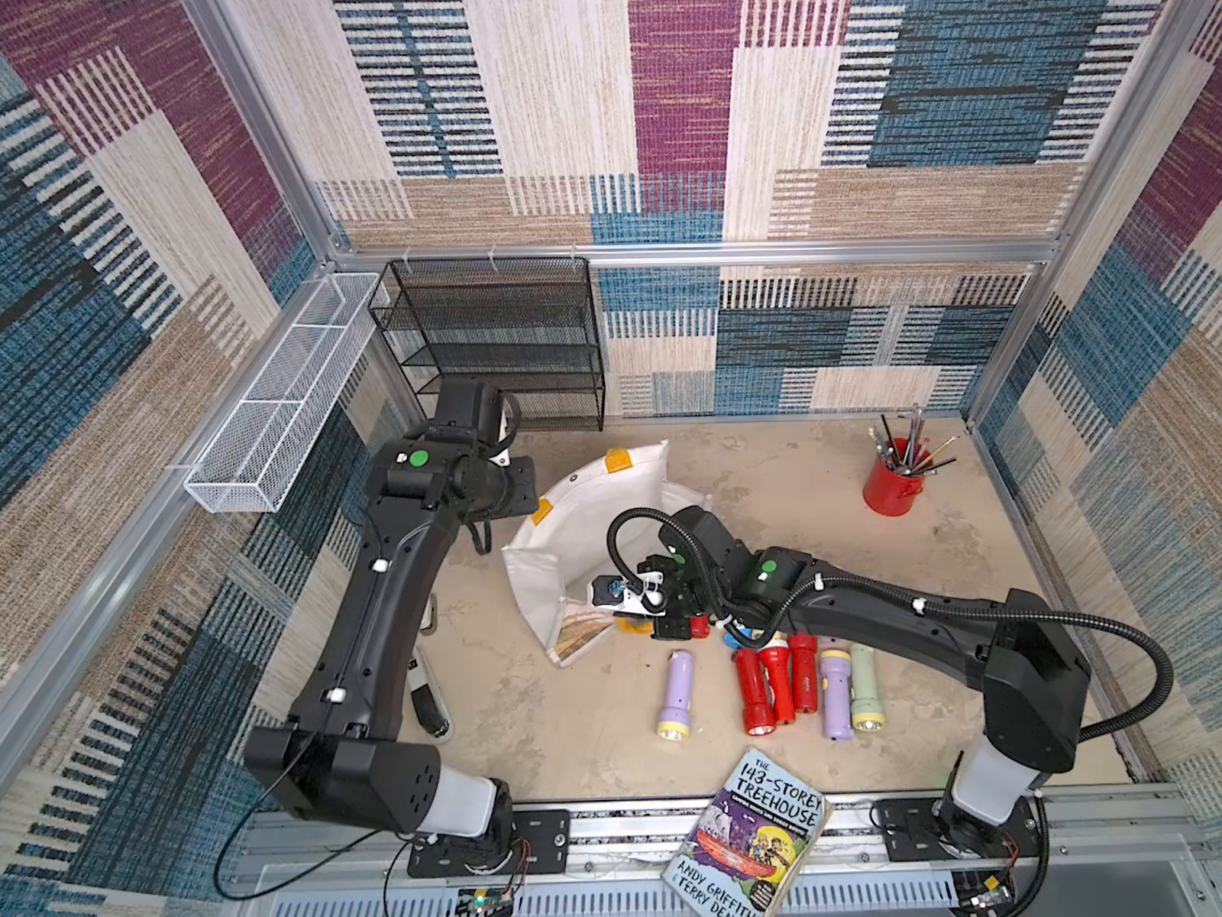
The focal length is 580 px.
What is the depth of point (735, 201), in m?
0.91
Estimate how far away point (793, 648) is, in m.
0.89
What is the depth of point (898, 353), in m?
1.16
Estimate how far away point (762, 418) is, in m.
1.27
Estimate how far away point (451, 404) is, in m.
0.56
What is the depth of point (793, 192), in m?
0.90
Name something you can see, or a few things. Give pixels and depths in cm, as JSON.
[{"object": "purple flashlight", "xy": [837, 673], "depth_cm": 85.8}, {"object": "white wire mesh basket", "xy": [321, 350], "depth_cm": 86.1}, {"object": "purple flashlight lone", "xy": [680, 664], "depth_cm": 87.7}, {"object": "red pencil cup", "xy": [893, 484], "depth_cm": 101.0}]
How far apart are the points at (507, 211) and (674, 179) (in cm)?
26.6
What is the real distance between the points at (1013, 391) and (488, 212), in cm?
101.5
